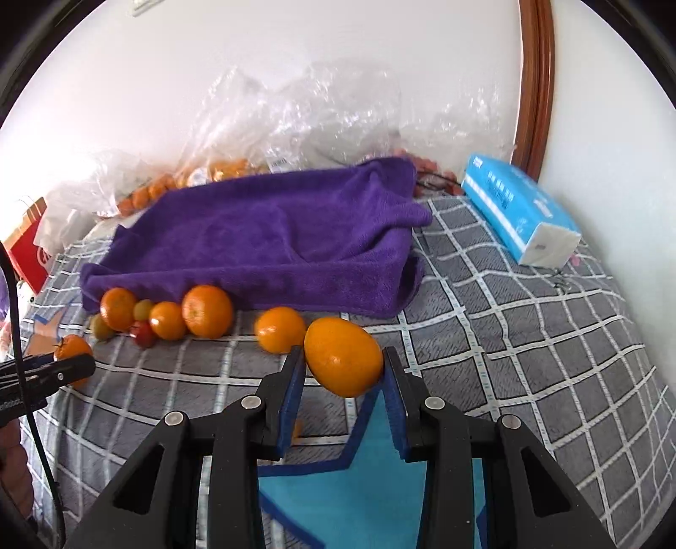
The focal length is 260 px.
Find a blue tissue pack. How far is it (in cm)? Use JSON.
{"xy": [536, 229], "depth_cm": 18.4}
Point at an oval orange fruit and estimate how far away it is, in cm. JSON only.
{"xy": [343, 357], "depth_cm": 9.9}
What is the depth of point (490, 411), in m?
0.118
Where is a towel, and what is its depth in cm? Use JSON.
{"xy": [320, 239], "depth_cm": 25.4}
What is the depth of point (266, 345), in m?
0.161
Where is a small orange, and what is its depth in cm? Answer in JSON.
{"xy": [280, 327], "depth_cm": 15.9}
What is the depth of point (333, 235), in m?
0.260
